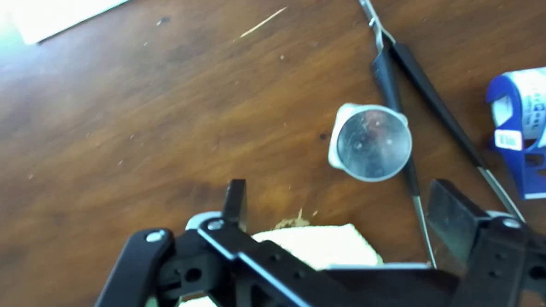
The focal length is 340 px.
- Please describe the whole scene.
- A black gripper reaches in from the bottom of the view over a brown wooden surface. A small round container with a pale rim sits near a thin metal tool with black handles, and a blue and white item is at the right edge. A white piece of material lies near the gripper, and there are small bits of debris on the wood.
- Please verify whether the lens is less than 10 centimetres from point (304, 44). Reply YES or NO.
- NO
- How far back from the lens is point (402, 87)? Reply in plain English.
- The distance from the camera to point (402, 87) is 27.8 centimetres.
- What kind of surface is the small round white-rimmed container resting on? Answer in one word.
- Table
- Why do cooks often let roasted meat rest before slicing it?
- To help it keep its juices
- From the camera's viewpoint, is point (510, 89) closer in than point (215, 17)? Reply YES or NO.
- YES
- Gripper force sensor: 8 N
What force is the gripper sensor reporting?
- The gripper sensor is reporting a force of 8 N.
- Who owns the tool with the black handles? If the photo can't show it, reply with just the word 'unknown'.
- Unknown
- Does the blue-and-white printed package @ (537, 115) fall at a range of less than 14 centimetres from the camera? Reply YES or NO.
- NO
